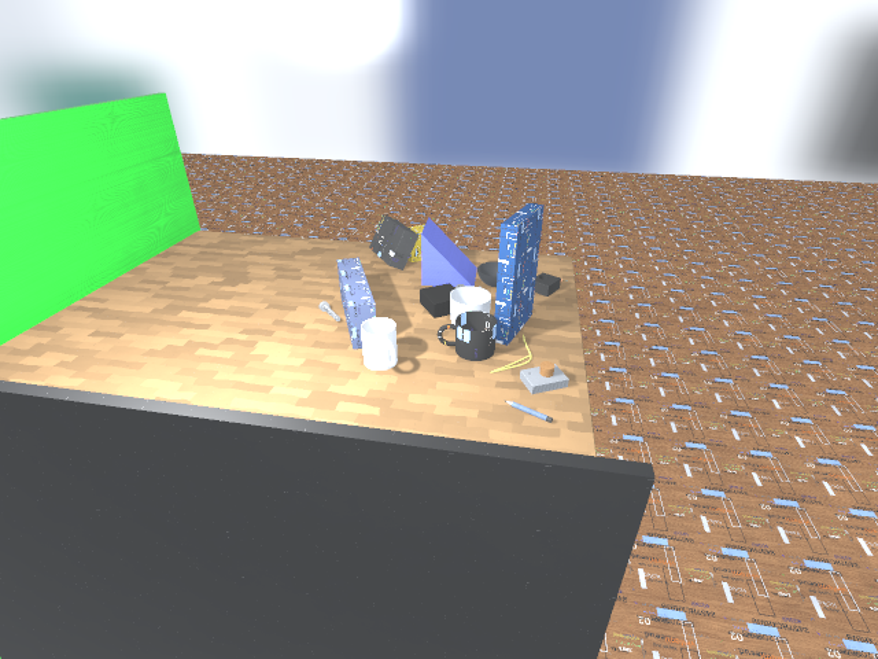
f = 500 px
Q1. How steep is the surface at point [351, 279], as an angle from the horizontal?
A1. Approx. 0°

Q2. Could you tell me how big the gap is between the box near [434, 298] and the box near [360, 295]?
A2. Approx. 12.9 cm

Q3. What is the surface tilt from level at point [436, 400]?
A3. Approx. 0°

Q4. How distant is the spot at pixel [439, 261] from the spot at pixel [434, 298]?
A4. Approx. 14.6 cm

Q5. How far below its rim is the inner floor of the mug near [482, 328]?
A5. Approx. 6.6 cm

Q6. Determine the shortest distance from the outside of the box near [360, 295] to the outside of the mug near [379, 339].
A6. Approx. 2.1 cm

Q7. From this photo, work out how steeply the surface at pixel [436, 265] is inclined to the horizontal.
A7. Approx. 90°

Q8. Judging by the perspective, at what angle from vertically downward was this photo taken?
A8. Approx. 59°

